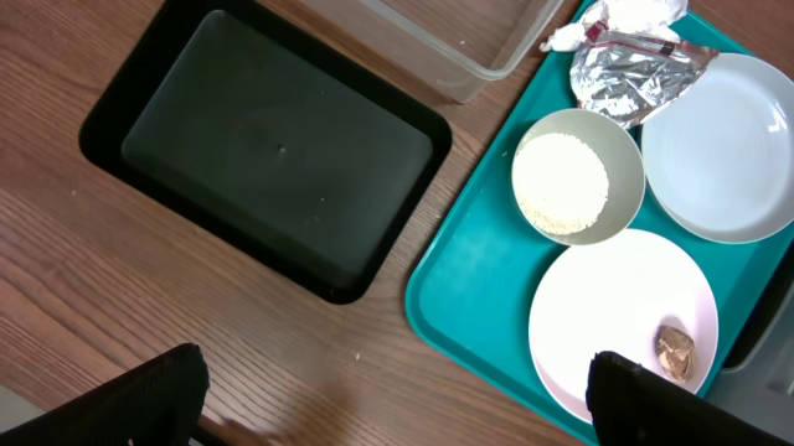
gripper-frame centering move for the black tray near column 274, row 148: 114 mm to the left, 29 mm down.
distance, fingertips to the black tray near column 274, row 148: 317 mm.
